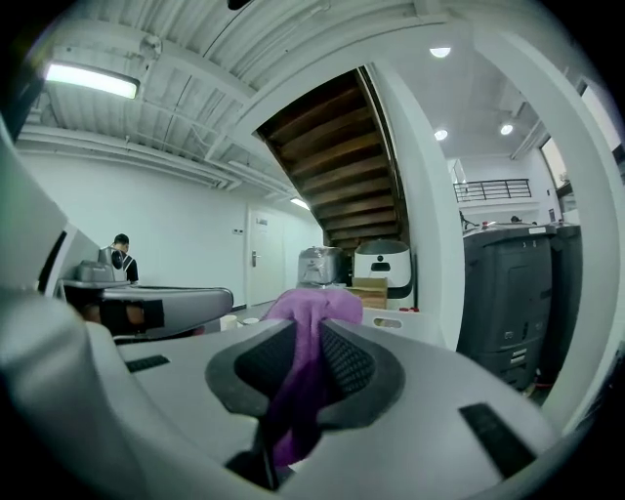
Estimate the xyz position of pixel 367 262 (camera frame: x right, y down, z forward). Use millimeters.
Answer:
(513, 148, 1255)

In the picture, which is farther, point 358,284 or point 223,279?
point 223,279

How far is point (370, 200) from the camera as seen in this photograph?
1.91 metres

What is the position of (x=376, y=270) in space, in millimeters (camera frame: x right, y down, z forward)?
(573, 211, 1198)

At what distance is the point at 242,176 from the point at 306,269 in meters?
1.86

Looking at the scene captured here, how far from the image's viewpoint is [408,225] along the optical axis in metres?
2.00

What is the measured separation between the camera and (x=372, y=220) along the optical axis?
210.8 centimetres

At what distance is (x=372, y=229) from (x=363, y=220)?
254 millimetres

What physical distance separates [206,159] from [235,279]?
199.7 centimetres

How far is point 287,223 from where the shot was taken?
3.76m

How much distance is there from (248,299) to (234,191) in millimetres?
2085

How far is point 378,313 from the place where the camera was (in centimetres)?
37.1

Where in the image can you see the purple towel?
[312,311]

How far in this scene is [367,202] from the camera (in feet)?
6.35

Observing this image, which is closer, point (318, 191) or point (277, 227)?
point (318, 191)

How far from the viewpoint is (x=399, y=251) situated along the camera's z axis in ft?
3.79

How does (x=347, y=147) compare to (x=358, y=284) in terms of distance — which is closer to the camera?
(x=358, y=284)

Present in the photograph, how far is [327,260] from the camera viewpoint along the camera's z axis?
1639 millimetres
